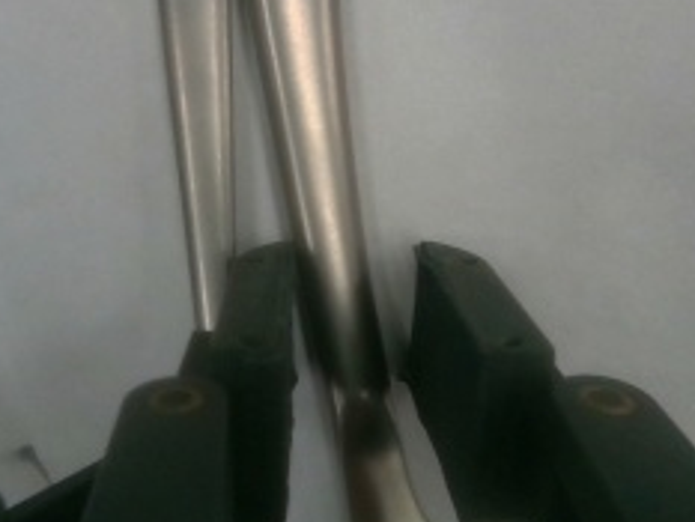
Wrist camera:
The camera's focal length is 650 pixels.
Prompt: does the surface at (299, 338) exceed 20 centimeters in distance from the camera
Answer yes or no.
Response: no

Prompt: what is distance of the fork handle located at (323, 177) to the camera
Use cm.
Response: 10.7

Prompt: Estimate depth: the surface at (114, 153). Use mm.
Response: 105

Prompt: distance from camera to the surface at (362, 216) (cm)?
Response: 11.0

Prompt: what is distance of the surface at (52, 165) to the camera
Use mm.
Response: 104

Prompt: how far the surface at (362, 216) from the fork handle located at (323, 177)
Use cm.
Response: 0.9

